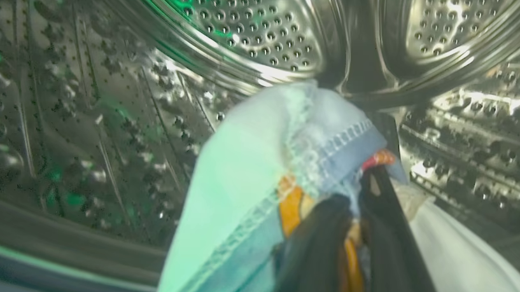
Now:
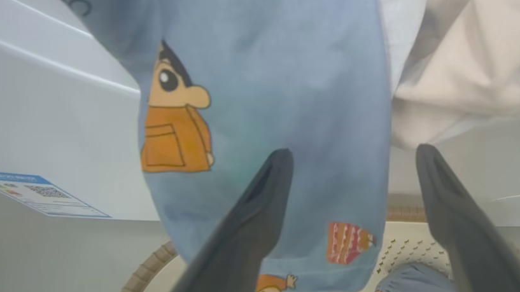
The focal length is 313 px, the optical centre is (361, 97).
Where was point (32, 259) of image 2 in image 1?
out of view
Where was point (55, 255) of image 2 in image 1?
out of view
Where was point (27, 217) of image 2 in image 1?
out of view
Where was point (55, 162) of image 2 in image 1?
out of view
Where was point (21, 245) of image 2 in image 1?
out of view
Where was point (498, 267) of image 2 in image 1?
on the gripper
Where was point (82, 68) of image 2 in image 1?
out of view
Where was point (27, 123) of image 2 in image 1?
out of view
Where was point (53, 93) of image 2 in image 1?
out of view
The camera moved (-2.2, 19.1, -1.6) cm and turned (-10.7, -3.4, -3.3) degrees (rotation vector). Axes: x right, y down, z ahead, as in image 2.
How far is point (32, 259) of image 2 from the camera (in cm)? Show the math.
Match in image 1: out of view, so can't triangulate
Depth by eye ≈ 26.5 cm
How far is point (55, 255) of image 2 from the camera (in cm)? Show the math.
Match in image 1: out of view, so can't triangulate
Depth by eye ≈ 27.0 cm
